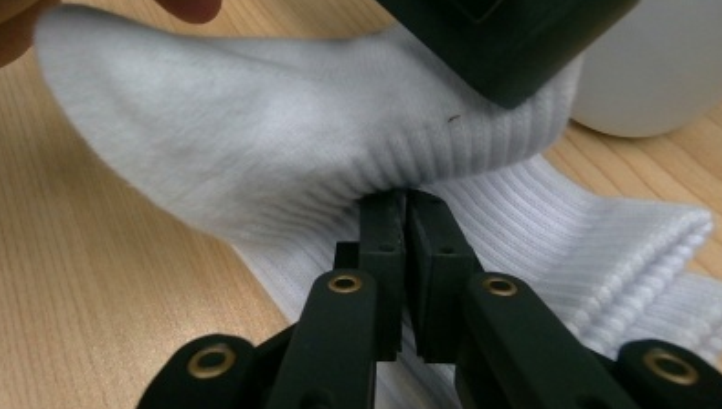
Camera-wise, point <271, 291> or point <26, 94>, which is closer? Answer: point <271, 291>
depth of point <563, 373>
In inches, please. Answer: roughly 2.0 in
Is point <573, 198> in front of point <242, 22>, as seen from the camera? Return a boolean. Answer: true
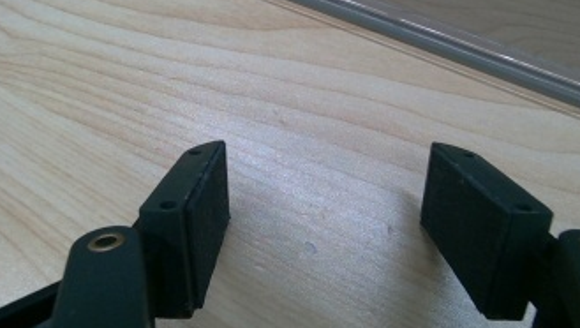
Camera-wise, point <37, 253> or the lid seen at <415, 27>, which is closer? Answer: point <37, 253>
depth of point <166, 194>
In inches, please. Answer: roughly 2.8 in
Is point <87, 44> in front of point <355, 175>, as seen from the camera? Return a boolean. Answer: false
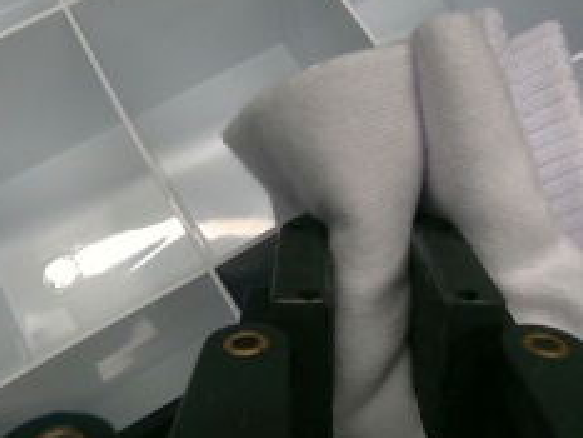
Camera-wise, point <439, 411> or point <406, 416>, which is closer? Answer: point <439, 411>
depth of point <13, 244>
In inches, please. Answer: roughly 10.0 in
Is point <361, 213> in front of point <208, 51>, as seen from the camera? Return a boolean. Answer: true
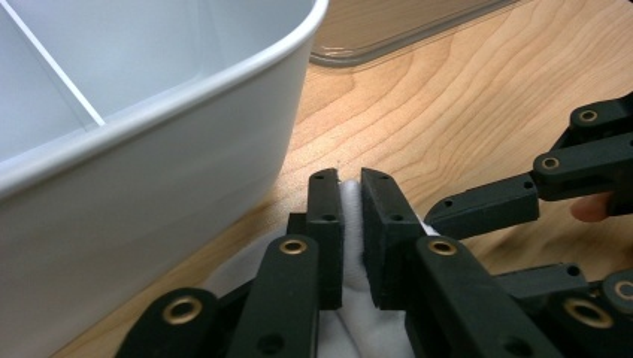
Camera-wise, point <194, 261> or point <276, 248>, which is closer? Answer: point <276, 248>
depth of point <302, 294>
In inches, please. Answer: roughly 2.4 in
